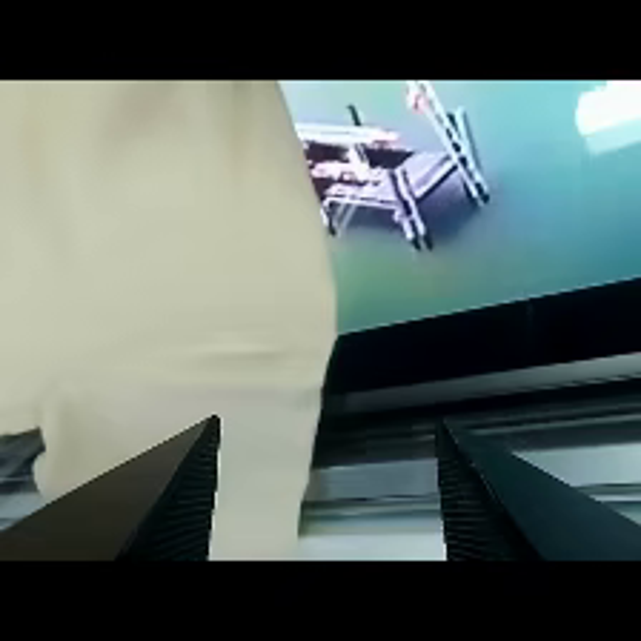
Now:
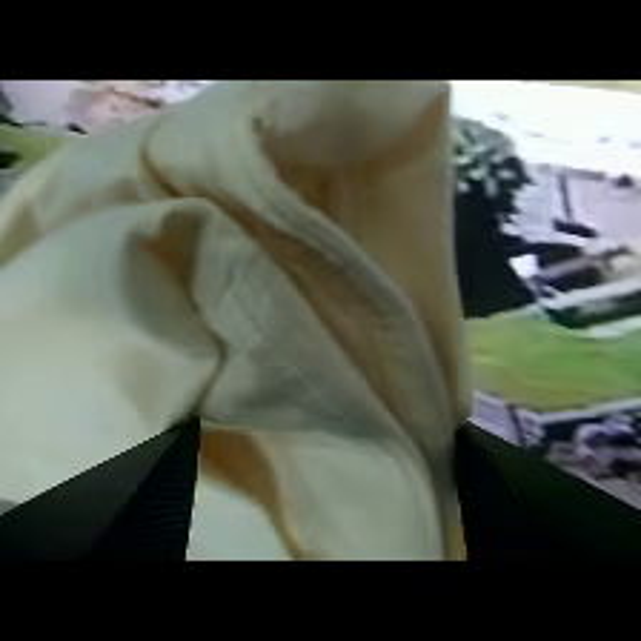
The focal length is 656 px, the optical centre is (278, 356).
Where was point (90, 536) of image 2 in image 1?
on the gripper
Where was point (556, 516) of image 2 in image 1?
on the gripper
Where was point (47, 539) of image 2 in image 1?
on the gripper
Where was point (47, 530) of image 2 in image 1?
on the gripper
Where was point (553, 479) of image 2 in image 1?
on the gripper
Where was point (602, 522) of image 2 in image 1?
on the gripper
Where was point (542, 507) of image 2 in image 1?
on the gripper
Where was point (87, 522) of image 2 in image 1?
on the gripper
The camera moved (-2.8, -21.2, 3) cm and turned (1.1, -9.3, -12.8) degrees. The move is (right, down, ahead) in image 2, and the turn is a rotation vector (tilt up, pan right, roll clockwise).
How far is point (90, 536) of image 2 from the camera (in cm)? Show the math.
In image 1: it moves with the camera, so can't triangulate
Depth by eye ≈ 11.9 cm
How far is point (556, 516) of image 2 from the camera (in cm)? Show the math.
In image 1: it moves with the camera, so can't triangulate
Depth by eye ≈ 12.5 cm
